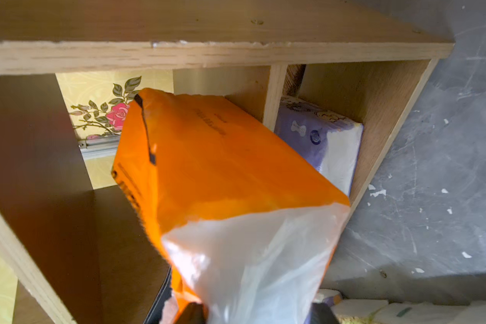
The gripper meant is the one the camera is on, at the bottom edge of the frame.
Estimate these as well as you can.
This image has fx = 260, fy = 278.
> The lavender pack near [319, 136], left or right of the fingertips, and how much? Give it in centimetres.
The TCP must translate sideways to align with the lavender pack near [319, 136], by 6.6 cm right.
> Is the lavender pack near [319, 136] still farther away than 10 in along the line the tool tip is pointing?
no
